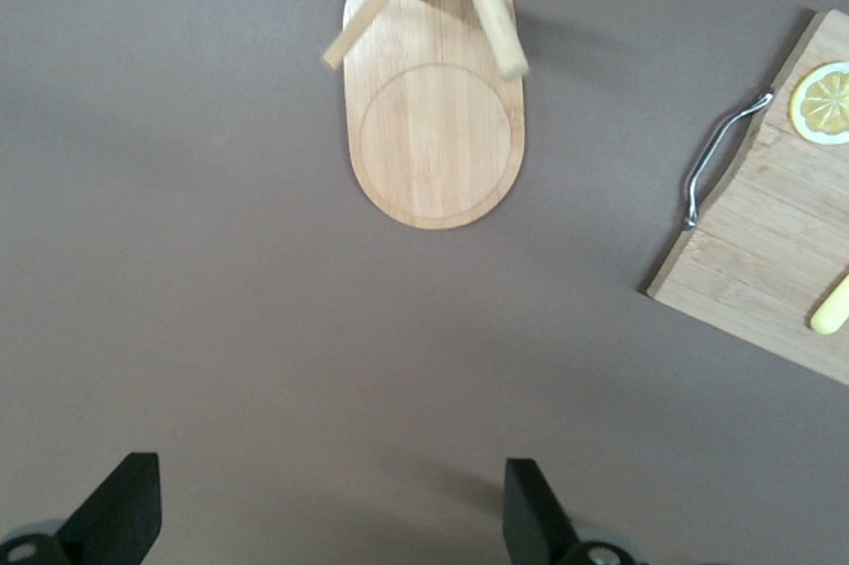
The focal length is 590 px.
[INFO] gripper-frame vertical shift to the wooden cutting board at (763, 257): up by 4 cm
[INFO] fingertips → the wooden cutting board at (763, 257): 44 cm
